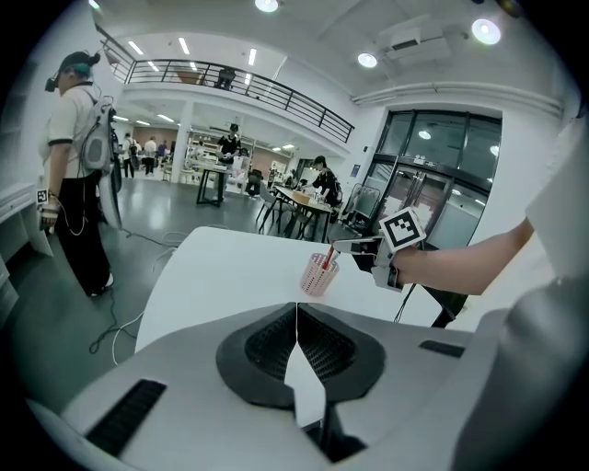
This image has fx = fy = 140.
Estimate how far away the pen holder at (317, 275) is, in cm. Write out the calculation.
True span ~ 7.8 cm
Edges: (305, 269), (330, 281)
Span in pixels = sqrt((330 - 305)**2 + (281 - 269)**2) = 28 px
Depth = focal length * true span / span in pixels = 140 * 7.8 / 28 = 39.0 cm
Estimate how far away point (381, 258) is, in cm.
24.1
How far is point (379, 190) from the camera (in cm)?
374.1
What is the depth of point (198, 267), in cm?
32.9
